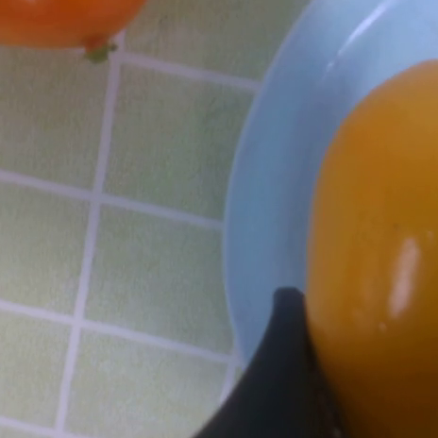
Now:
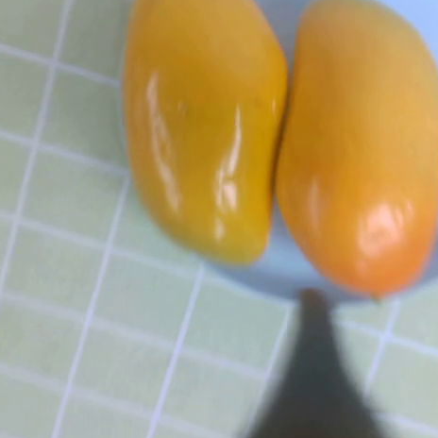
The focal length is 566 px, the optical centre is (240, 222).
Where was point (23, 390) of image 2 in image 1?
out of view
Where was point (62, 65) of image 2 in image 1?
[139, 212]
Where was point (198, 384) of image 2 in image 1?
out of view
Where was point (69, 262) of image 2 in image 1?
out of view
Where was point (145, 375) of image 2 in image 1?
out of view
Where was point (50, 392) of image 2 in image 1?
out of view
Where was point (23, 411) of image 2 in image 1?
out of view
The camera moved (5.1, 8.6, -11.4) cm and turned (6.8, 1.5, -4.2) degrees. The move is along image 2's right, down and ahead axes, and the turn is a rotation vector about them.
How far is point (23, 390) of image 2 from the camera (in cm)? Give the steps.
In image 1: out of view, so can't triangulate
Depth by eye ≈ 29.3 cm
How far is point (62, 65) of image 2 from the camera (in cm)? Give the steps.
In image 1: (139, 212)
Lens distortion: small
Without the rotation = (139, 212) rotated by (-6.8, -1.5, 4.2) degrees = (122, 271)
Parallax in y = 271 − 65 = 206 px
Pixels from centre = 271 − 222 = 49 px
Depth = (focal length × move down − pixels from centre × move ahead) / parallax = (566 × 8.6 − 49 × (-11.4)) / 206 = (4867.6 − (-558.6)) / 206 = 5426.2 / 206 = 26.3 cm
